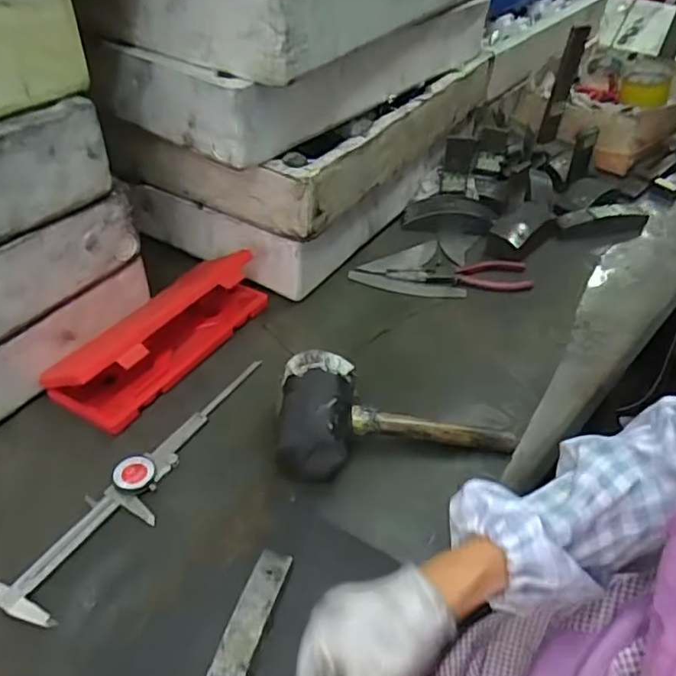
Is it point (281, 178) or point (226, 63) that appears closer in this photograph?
point (226, 63)

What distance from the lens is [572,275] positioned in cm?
85.6

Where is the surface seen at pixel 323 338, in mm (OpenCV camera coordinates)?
(-16, 2, 712)

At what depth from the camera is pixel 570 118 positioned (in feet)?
3.611

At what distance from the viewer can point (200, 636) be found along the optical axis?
0.446 metres

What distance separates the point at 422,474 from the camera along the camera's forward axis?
0.588 m

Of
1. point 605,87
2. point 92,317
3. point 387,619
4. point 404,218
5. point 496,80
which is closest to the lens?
point 387,619

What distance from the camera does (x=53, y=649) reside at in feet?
1.442

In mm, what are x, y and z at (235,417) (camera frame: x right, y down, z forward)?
(-105, 83, 617)

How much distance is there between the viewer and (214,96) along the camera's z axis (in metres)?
0.594

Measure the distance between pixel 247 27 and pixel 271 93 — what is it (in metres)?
0.060

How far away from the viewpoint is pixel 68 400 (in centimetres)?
61.1

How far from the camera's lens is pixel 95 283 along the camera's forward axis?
63.1 cm

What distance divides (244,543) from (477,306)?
443 mm

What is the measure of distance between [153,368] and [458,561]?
40.9 cm

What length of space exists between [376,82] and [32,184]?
449 mm

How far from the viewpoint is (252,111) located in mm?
616

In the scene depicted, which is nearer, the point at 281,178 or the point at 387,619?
the point at 387,619

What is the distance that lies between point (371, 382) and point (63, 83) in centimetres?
40.2

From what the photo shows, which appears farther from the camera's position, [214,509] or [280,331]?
[280,331]

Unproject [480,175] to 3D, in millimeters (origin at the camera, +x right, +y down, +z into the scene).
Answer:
(231, -260, 968)

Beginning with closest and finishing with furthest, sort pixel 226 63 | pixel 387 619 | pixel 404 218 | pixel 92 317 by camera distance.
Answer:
pixel 387 619
pixel 226 63
pixel 92 317
pixel 404 218

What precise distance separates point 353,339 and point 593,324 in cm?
32.4
